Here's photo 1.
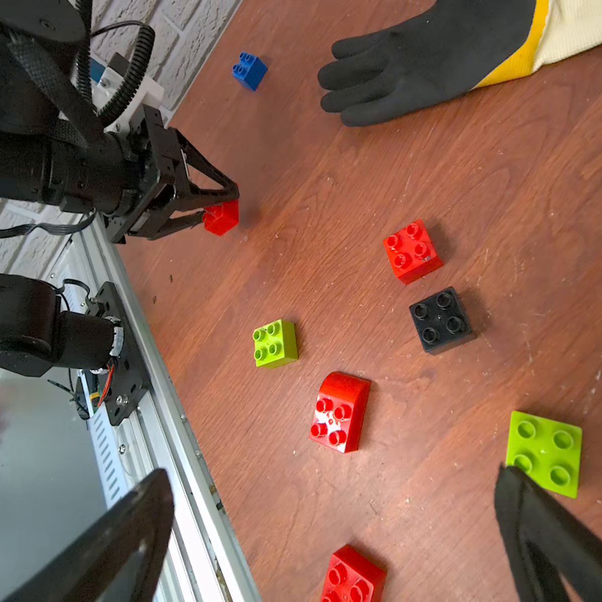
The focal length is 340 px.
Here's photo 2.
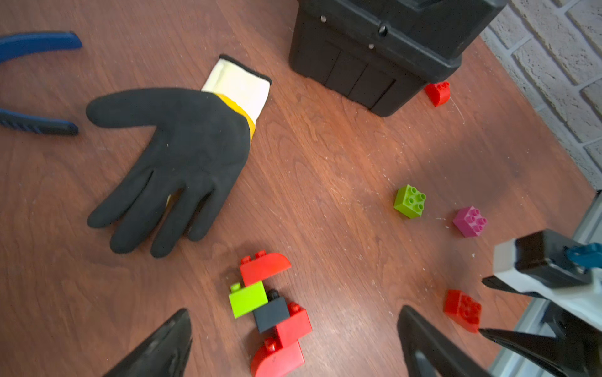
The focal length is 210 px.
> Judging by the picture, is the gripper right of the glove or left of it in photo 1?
left
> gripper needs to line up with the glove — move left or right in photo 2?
left
